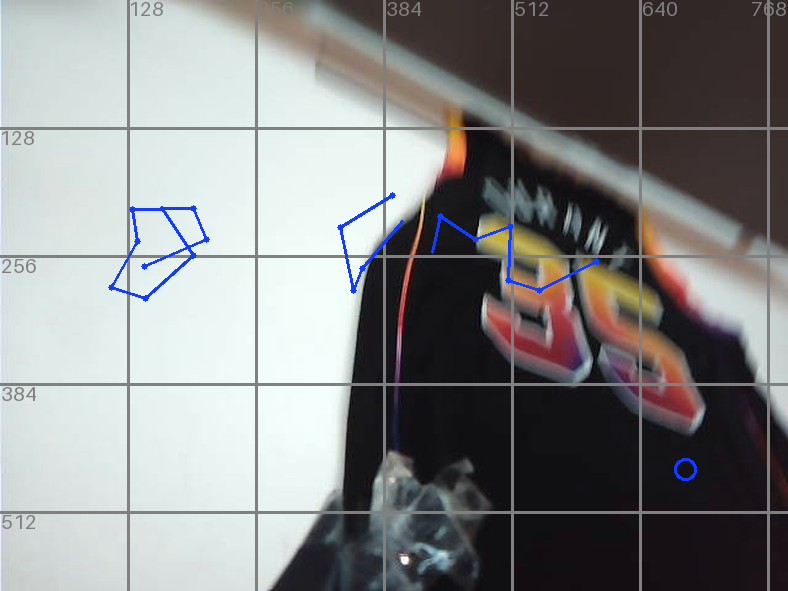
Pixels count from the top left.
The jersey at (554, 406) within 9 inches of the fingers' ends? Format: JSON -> {"value": false}
